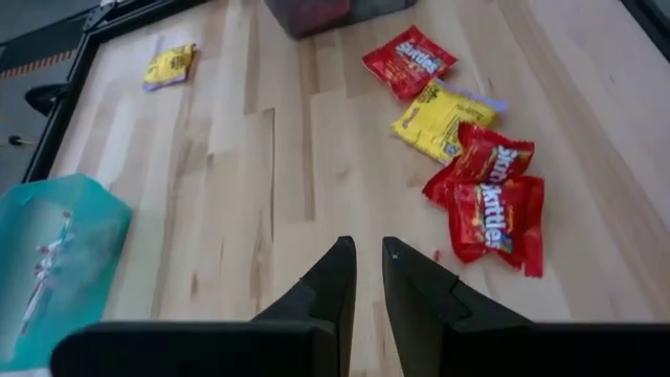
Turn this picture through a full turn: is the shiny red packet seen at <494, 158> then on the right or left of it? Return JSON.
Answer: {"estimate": "right"}
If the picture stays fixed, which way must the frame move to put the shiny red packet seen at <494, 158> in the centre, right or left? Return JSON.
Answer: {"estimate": "right"}
